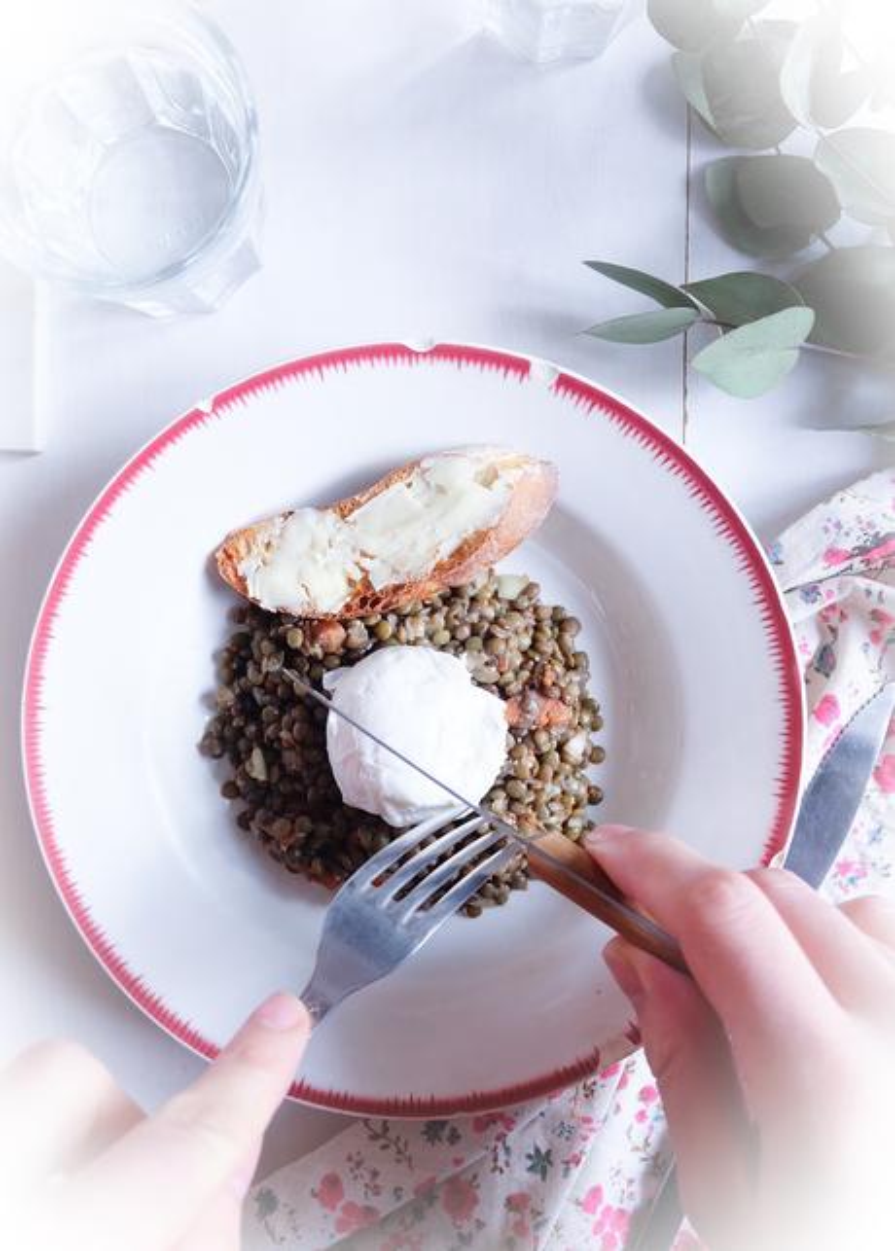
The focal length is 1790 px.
Q1. Estimate how far from the lens the white plate located at (158, 683) is. Answer in cm.
A1. 55.6

Q2. Camera distance of the silver fork located at (393, 919) in cm?
A2. 52.5

Q3. What's the distance to the spot at pixel (528, 129) from the camera position in cm?
A3. 58.2

